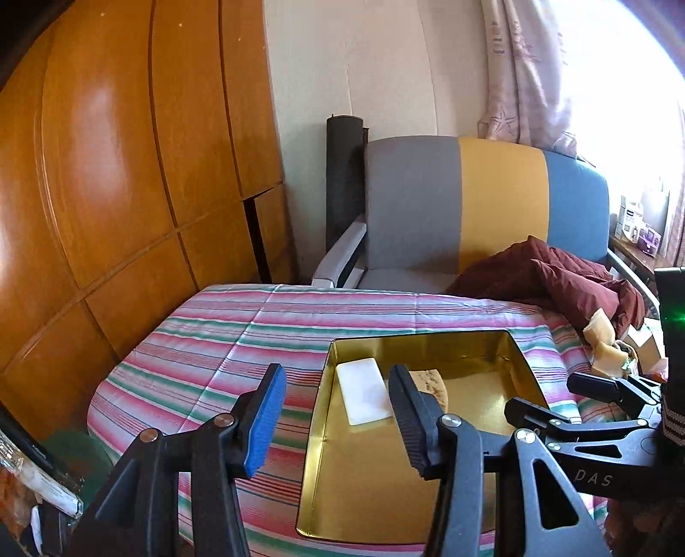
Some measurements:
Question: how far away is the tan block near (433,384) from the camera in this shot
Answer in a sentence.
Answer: From the look of it, the tan block near (433,384) is 306 mm from the camera.

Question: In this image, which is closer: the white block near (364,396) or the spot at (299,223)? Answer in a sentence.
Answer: Between the white block near (364,396) and the spot at (299,223), the one that comes first in depth is the white block near (364,396).

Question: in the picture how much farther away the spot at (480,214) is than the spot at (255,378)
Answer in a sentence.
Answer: Measured from the camera, the spot at (480,214) sits behind the spot at (255,378) by 453 mm.

